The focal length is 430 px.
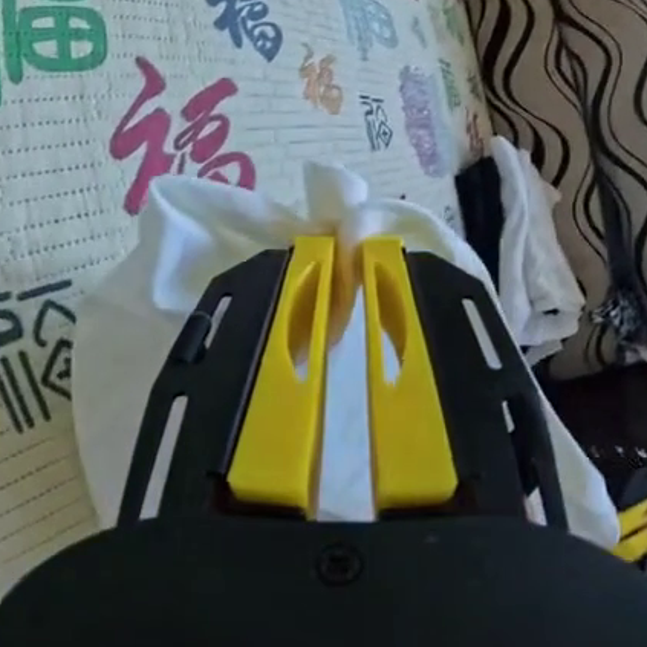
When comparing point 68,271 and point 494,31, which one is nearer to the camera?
point 68,271

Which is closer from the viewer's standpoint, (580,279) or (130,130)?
(130,130)

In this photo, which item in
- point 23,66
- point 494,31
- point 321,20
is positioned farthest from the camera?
point 494,31

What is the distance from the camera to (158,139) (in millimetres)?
237

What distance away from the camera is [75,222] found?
0.675 feet

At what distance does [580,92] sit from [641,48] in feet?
0.62

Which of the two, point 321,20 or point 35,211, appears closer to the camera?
point 35,211

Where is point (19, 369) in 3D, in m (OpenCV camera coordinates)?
(-0.152, 0.030, 0.189)

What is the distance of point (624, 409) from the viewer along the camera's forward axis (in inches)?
29.72

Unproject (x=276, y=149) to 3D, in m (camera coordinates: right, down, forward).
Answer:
(-0.039, -0.134, 0.315)

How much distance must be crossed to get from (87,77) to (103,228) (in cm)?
8.8

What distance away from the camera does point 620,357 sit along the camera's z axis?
0.90m

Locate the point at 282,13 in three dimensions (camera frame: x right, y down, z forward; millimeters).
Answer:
(-41, -266, 308)

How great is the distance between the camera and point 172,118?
0.24 metres

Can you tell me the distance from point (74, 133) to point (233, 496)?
0.713 ft

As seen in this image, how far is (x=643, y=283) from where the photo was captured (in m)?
0.82

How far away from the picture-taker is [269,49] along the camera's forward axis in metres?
0.30

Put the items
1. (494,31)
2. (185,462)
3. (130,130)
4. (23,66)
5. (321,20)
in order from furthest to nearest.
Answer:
(494,31), (321,20), (130,130), (23,66), (185,462)

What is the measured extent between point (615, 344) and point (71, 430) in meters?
1.08

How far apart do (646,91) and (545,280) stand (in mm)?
525

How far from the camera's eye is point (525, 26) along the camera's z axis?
72.7cm

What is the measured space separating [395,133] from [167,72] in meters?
0.30

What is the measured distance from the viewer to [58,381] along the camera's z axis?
8.05 inches
